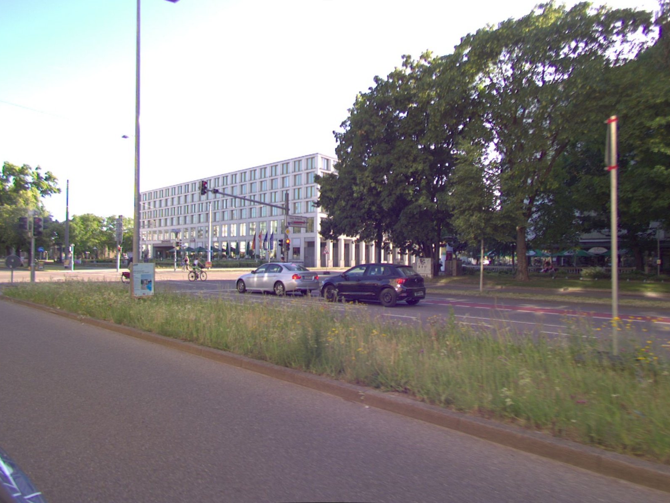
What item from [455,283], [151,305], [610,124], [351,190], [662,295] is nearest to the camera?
[610,124]

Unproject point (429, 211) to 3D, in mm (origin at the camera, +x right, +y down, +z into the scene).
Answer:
(5835, -2425, 25800)

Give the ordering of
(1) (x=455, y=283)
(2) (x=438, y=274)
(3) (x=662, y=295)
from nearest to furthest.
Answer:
(3) (x=662, y=295)
(1) (x=455, y=283)
(2) (x=438, y=274)

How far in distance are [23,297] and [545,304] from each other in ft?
59.1

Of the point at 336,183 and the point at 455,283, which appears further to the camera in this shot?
the point at 336,183

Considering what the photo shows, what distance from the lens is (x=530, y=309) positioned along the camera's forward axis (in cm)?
1325

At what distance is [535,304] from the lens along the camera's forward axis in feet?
51.7

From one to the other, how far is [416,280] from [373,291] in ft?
4.84

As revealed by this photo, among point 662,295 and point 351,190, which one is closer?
point 662,295

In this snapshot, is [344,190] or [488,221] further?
[344,190]

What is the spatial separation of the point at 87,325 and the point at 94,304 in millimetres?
1501

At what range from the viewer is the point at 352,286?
14.6m

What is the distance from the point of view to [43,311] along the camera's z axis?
1118 centimetres

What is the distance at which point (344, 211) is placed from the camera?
97.4 ft

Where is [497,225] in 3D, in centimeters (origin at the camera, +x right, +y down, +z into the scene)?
(791, -122, 2040)

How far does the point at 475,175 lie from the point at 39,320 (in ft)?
58.6

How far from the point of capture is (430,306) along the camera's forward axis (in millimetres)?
13750

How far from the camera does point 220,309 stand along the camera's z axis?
888 centimetres

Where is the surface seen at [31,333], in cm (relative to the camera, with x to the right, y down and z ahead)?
(-583, 153, 797)

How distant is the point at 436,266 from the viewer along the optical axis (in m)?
30.5

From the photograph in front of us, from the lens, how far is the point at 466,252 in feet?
209

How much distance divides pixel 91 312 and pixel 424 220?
2061 centimetres

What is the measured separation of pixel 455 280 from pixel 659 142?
519 inches
